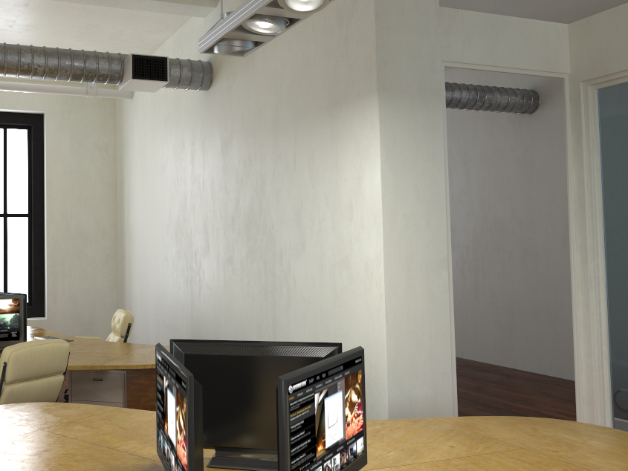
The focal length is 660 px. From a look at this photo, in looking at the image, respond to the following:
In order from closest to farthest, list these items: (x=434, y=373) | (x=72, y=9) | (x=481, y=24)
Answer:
(x=434, y=373) → (x=481, y=24) → (x=72, y=9)

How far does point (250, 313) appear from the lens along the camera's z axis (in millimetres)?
6298

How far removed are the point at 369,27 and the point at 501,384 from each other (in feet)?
18.3

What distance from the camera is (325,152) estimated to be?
17.0ft

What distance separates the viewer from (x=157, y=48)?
8625mm

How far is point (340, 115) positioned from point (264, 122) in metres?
1.20

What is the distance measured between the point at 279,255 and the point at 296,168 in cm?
80

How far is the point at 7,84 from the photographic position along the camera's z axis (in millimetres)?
8600

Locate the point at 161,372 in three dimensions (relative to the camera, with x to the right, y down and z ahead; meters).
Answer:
(-0.65, 0.60, 2.81)

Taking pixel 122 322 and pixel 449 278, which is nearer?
pixel 449 278

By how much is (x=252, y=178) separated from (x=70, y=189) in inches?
200

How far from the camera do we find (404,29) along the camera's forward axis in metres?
4.75

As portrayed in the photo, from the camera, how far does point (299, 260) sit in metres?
5.51

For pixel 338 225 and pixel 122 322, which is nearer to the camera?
pixel 338 225

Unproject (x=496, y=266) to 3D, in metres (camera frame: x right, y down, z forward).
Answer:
(2.52, 0.43, 10.14)

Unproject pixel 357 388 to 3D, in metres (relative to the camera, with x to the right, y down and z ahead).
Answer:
(0.17, 0.64, 2.88)

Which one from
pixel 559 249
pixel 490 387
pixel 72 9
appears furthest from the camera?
pixel 559 249

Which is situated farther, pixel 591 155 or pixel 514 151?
pixel 514 151

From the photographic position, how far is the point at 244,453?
304 centimetres

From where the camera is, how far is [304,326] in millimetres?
5462

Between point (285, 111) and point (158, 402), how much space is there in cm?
334

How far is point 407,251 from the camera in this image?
4705mm

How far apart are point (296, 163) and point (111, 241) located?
19.2ft
